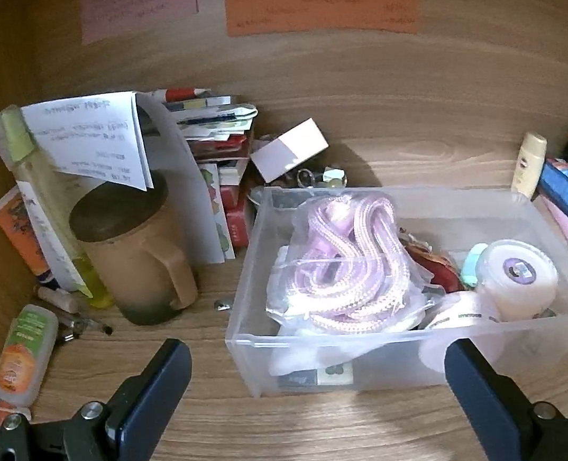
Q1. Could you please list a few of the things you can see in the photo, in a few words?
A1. Mug, plastic bin, bottles, papers, bagged cord

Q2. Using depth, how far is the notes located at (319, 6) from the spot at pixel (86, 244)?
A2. 31.3cm

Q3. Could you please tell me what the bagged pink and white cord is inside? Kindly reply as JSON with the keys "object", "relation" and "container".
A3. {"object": "bagged pink and white cord", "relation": "in", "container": "clear plastic bin"}

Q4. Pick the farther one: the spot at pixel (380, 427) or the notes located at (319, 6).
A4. The notes located at (319, 6)

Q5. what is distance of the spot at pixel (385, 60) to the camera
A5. 31.7cm

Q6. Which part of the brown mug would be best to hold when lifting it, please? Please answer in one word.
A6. Handle

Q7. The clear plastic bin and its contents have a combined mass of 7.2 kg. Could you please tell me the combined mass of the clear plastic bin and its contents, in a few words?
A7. 7.2 kg

